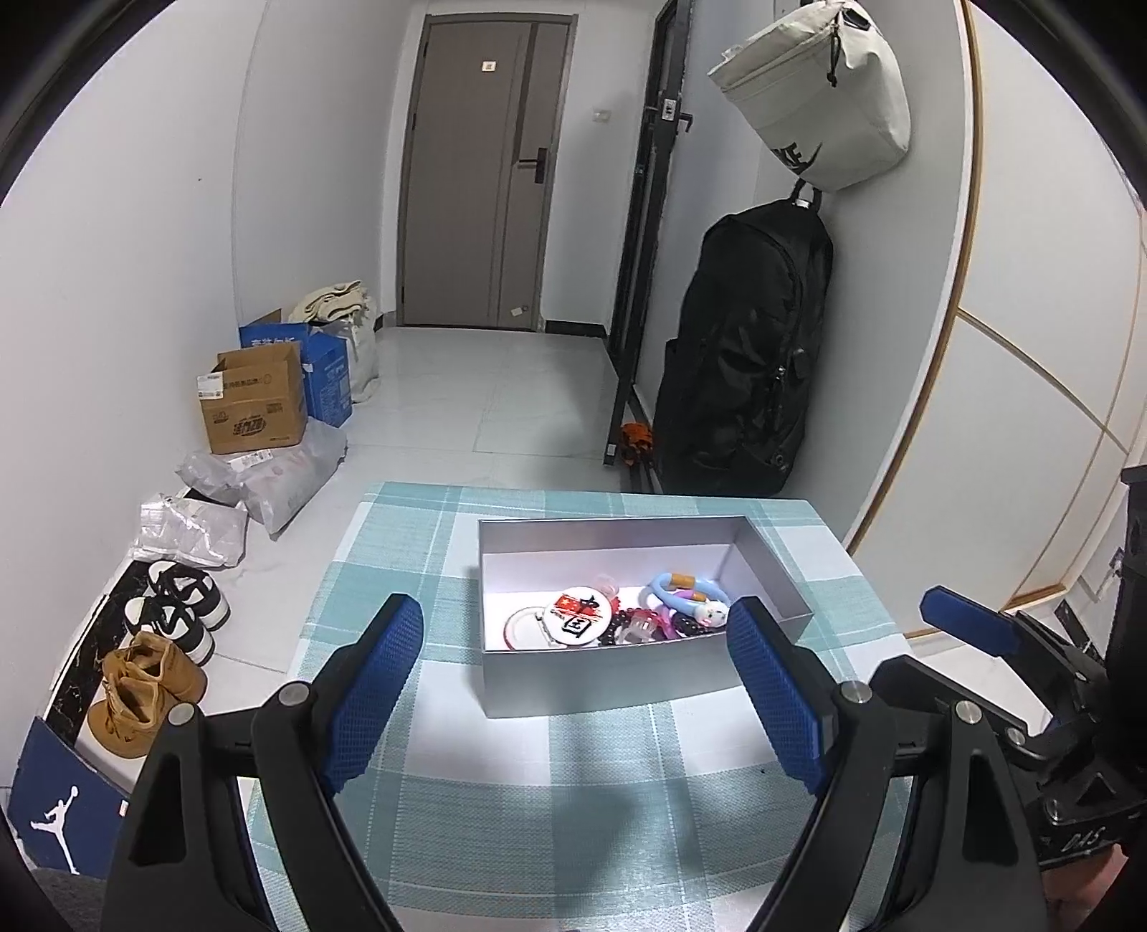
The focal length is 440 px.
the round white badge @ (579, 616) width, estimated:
4.1 centimeters.
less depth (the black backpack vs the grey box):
The grey box.
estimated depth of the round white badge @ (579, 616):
26.1 centimeters.
